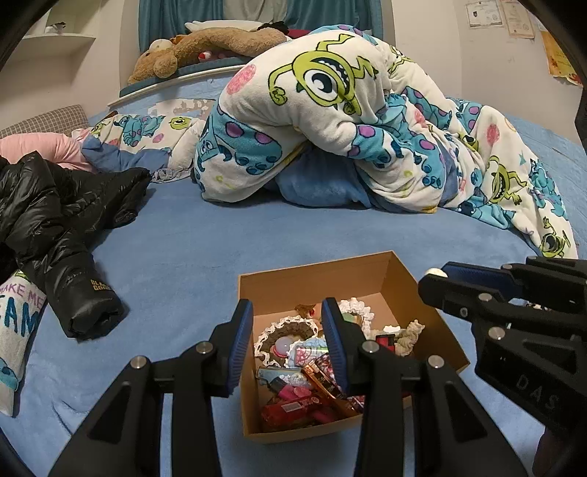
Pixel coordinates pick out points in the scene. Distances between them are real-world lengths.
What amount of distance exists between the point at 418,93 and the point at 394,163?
361 mm

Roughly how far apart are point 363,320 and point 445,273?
14.9 cm

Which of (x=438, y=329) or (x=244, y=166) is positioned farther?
(x=244, y=166)

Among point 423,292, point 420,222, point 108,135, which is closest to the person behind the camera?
point 423,292

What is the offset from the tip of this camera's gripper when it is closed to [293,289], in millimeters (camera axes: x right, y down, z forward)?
(8, 19, 147)

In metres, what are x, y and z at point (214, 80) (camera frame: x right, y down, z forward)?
(-0.345, -0.782, 0.821)

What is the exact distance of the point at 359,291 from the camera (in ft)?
0.993

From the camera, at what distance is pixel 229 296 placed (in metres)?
0.333

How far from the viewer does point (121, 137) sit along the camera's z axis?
2.510ft

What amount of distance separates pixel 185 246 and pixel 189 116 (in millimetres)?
810

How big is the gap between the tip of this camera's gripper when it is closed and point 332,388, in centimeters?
11.6

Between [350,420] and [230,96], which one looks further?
[230,96]

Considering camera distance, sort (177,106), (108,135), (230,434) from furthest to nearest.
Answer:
(177,106) > (108,135) > (230,434)

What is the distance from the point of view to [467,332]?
22.8cm

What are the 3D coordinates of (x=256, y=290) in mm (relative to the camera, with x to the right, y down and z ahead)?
(-38, 55, 271)

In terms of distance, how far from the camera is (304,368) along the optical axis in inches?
7.74

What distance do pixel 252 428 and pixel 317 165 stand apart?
0.499 metres

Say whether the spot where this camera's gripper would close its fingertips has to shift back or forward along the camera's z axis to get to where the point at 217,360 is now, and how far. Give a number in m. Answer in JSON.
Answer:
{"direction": "back", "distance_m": 0.057}

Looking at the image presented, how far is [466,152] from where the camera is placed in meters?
0.497

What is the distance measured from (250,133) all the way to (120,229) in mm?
466

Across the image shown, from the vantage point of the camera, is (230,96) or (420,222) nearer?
(230,96)

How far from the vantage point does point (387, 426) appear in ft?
0.136

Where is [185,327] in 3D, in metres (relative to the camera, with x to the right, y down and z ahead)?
(-0.144, 0.116, 0.282)

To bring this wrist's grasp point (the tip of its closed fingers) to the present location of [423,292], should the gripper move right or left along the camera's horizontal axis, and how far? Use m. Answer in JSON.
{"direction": "right", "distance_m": 0.080}

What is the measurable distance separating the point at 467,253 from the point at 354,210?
0.295 metres

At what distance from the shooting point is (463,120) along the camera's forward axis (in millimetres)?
527

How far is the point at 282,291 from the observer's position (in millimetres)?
277
